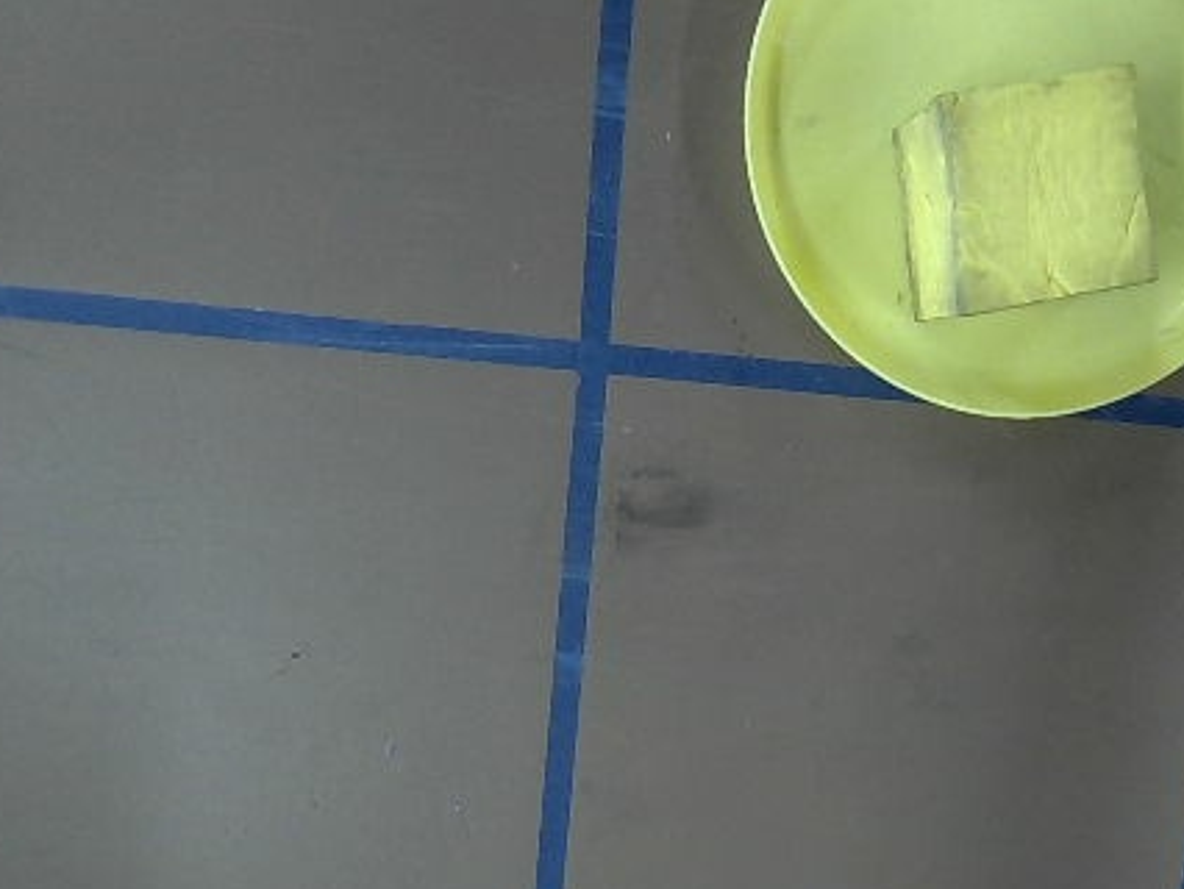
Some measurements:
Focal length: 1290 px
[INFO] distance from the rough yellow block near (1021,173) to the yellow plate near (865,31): 85 millimeters
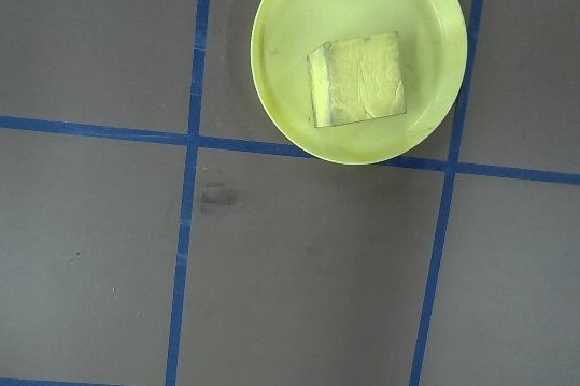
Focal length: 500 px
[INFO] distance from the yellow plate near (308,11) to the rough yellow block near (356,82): 91 millimeters
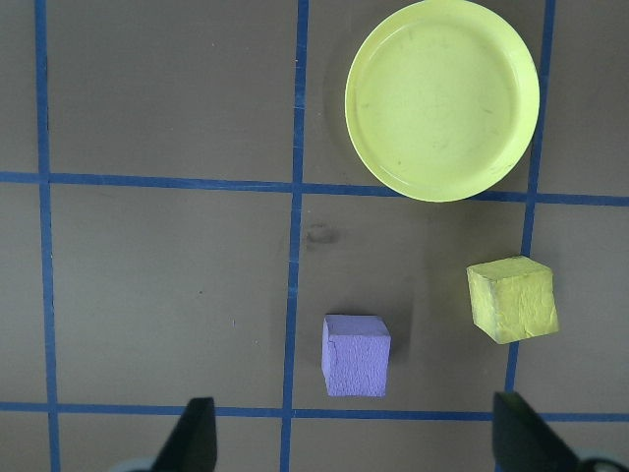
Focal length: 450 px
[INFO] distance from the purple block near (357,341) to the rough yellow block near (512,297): 146 millimeters
